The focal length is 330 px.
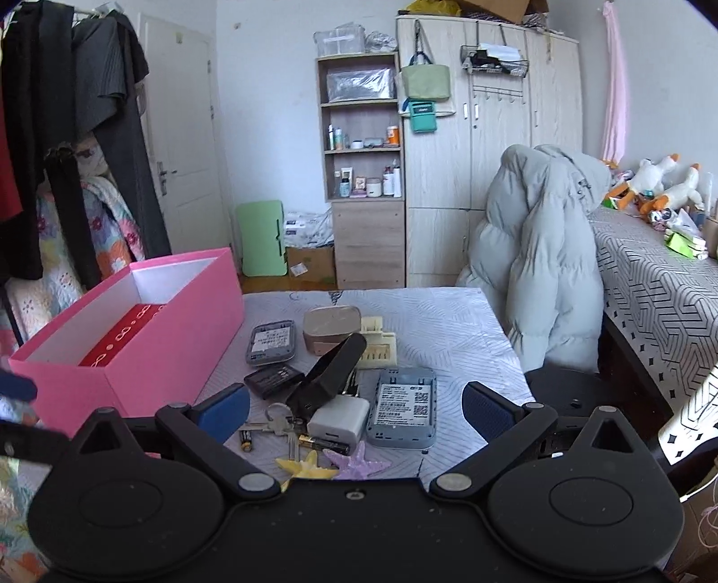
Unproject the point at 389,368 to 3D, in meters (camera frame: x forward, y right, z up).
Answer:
(0.326, 0.035, -0.057)

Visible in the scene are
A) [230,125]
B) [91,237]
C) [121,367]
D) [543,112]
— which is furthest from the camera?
[230,125]

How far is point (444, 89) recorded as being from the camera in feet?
4.614

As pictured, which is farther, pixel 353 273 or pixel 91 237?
pixel 353 273

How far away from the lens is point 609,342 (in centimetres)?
70.6

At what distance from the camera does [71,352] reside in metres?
0.319

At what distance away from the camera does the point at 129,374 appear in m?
0.220

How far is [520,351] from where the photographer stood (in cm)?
74.4

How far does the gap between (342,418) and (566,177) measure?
0.771m

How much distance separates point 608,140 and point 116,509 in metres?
2.044

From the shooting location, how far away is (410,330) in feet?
1.363

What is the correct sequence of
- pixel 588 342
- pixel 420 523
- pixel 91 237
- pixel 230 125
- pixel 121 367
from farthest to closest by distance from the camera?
1. pixel 230 125
2. pixel 91 237
3. pixel 588 342
4. pixel 121 367
5. pixel 420 523

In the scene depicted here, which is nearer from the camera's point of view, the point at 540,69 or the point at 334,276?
the point at 540,69

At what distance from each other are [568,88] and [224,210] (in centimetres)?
252.0

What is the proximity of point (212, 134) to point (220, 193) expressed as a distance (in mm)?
454

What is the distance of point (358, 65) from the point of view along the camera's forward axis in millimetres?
1605

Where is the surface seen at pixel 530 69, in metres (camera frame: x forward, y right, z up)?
(1.356, 1.021, 1.401)

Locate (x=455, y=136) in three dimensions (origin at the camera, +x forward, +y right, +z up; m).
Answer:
(1.647, 0.569, 0.987)

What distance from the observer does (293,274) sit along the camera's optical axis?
2407 millimetres

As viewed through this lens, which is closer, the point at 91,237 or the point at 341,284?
the point at 91,237

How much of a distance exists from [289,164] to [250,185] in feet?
1.149

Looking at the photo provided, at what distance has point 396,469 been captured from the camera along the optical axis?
9.22 inches

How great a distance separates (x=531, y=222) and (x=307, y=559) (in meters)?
0.838
